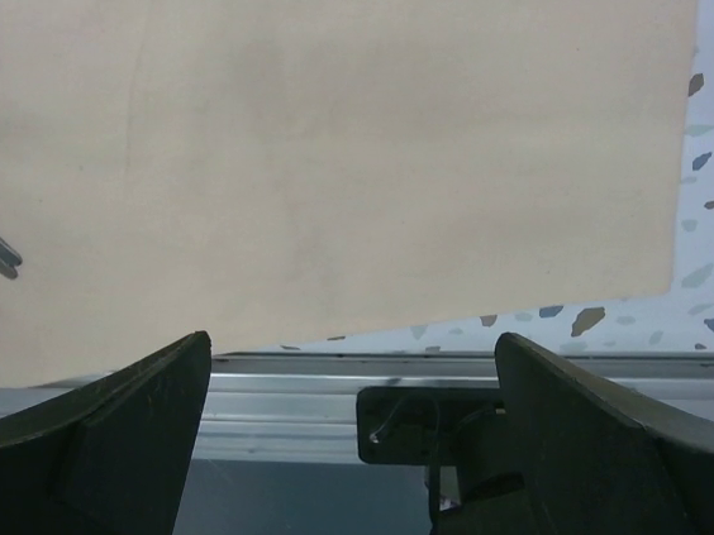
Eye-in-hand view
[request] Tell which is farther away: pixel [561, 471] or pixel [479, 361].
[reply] Pixel [479, 361], it's more distant.
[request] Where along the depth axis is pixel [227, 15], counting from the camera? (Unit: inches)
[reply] I'd say 9.6 in.
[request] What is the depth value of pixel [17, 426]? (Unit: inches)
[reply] Estimated at 3.0 in.
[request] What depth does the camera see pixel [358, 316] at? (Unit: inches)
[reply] The camera is 12.7 in from pixel [358, 316].
